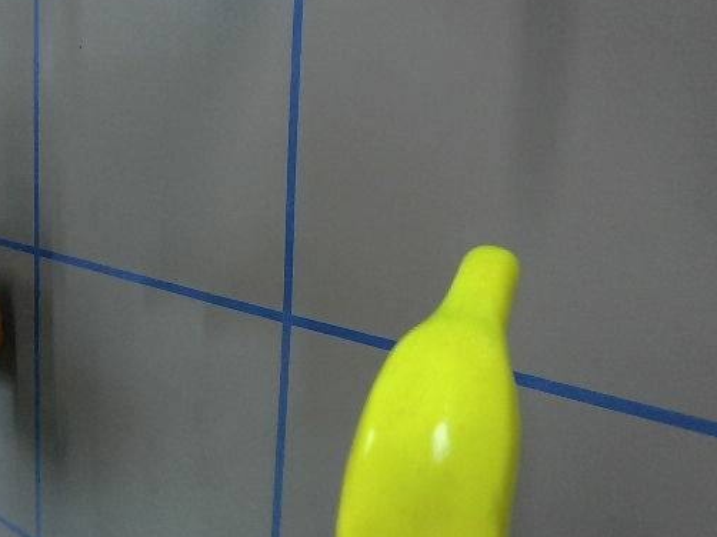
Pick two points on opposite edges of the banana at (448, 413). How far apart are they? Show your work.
Real span ≈ 2.9 cm
Edge pixels: (366, 404), (518, 422)
Span in pixels = sqrt((518 - 366)^2 + (422 - 404)^2) = 153 px
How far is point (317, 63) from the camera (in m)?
0.567
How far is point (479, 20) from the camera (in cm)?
48.3
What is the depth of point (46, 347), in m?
0.841
